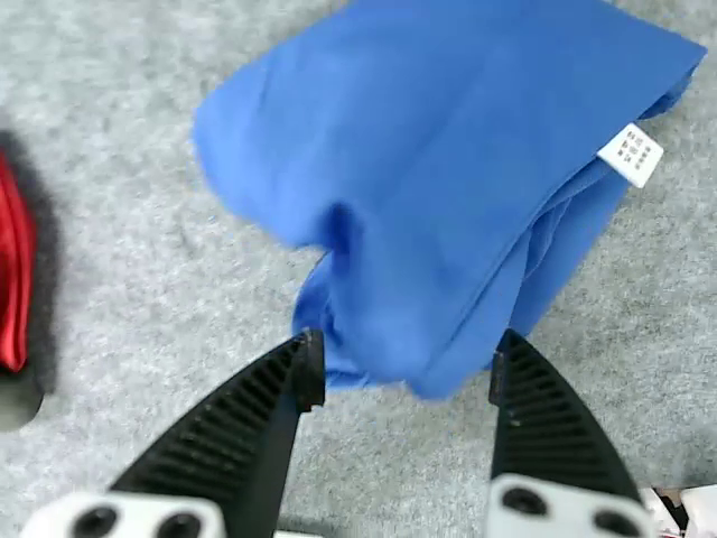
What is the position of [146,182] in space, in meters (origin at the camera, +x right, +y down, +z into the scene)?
(-0.089, -0.036, 0.230)

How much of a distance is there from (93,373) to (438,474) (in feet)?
0.625

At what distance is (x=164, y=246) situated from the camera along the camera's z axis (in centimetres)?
24.0

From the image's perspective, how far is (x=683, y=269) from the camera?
0.815 ft

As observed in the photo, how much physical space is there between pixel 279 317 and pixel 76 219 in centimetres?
10.4

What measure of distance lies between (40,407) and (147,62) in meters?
0.185

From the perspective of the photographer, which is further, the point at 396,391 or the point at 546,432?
the point at 396,391

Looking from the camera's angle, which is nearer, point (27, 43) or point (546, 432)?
point (546, 432)

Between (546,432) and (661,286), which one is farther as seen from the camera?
(661,286)

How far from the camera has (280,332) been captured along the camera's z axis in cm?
25.5

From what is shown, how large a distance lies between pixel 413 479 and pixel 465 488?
2.9cm

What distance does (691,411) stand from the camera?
10.69 inches

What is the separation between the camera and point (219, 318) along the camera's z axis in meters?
0.253

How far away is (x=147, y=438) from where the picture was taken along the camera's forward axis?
0.902 feet

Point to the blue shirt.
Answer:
(447,191)

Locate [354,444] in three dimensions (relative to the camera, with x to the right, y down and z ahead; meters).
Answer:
(0.006, 0.098, 0.276)

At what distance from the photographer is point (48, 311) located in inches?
9.85

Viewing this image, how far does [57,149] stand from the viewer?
0.737 feet
